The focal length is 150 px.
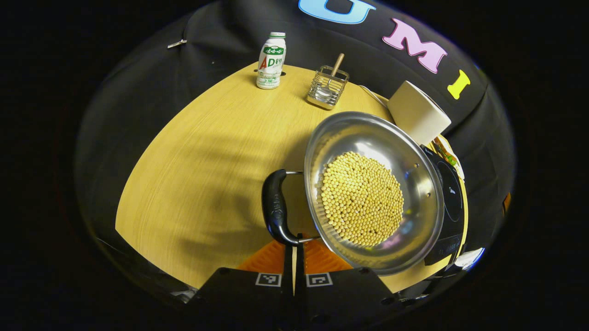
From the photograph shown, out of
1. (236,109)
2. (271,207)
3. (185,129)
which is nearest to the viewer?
(271,207)

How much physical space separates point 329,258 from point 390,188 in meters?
0.21

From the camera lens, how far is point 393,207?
217 millimetres

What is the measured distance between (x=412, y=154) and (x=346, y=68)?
565 millimetres

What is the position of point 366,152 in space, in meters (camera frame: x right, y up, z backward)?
(0.132, 0.035, -0.264)

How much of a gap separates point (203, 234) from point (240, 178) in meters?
0.10

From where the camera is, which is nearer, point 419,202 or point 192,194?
point 192,194

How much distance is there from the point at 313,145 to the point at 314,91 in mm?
219

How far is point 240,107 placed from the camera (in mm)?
274

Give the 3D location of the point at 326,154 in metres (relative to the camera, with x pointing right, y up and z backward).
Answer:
(0.045, 0.026, -0.234)

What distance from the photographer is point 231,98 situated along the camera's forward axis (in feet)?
0.93

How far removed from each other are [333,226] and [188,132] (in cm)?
29.9

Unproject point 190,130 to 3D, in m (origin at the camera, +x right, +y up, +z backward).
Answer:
(-0.198, 0.080, -0.214)

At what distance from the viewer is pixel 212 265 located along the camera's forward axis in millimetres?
120

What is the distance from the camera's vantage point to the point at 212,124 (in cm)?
23.3

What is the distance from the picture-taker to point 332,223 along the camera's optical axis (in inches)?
7.28

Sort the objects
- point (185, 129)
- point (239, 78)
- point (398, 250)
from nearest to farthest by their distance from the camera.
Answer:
point (398, 250), point (185, 129), point (239, 78)

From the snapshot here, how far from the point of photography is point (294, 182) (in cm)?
21.2

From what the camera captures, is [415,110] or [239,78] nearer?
[415,110]

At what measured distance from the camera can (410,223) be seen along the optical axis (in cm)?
19.8

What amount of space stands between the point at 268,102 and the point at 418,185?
38.4 centimetres

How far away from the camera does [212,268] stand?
11.8cm

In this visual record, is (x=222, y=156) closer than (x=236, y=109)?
Yes
